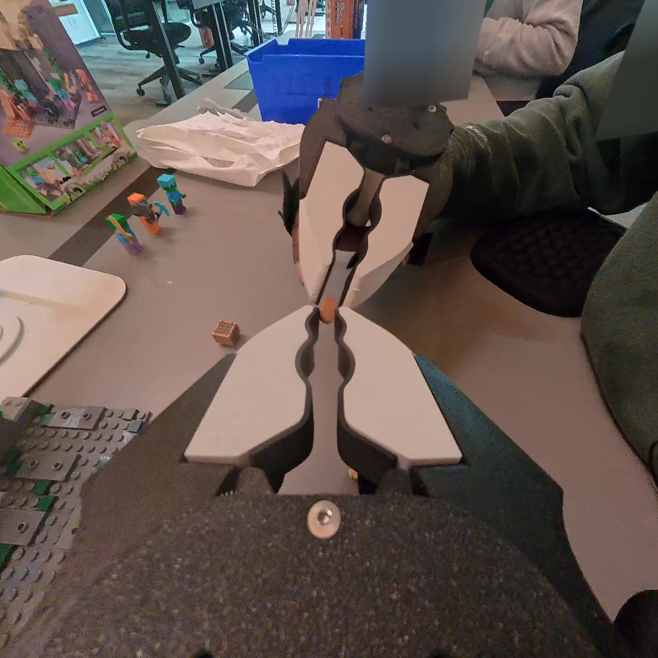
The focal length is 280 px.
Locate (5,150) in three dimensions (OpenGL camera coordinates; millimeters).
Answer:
(-360, 198, -308)

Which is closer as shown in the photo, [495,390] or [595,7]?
[495,390]

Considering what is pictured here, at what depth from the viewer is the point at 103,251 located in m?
0.317

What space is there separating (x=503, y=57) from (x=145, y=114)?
3.086 metres

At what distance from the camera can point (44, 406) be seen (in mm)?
203

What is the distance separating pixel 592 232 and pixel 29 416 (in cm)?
53.9

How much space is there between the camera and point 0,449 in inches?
7.13

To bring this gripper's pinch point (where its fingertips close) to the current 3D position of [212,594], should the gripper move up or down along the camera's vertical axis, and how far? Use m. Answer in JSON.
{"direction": "down", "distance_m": 0.048}

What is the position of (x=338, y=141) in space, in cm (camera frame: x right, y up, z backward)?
(0.5, 10.8, -15.9)

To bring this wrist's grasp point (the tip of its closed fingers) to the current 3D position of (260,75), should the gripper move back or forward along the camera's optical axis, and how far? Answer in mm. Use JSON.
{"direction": "forward", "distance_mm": 341}

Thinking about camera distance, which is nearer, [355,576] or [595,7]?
[355,576]

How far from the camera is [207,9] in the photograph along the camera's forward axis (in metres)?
2.819

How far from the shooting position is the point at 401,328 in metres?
0.253

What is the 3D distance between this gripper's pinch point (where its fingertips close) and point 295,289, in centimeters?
14.5

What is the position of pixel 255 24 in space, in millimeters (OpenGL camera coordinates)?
(-929, 3830, -3473)

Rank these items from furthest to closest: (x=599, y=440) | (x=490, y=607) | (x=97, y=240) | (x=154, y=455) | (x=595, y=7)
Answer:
(x=595, y=7), (x=97, y=240), (x=599, y=440), (x=154, y=455), (x=490, y=607)

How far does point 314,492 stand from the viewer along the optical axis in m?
0.177

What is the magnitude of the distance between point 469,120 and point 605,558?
27.80 inches

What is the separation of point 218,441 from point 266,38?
556.9 cm

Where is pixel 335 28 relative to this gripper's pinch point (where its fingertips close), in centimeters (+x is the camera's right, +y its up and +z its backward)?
(1.9, 79.7, -59.6)

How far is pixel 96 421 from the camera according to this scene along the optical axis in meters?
0.197

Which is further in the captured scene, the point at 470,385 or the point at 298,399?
the point at 470,385

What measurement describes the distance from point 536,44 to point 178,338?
3.390ft

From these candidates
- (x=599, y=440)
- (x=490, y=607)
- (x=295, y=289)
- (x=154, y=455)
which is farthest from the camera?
(x=295, y=289)

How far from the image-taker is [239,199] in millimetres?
382

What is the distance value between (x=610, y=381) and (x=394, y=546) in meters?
0.253

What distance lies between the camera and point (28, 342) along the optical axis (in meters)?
0.239
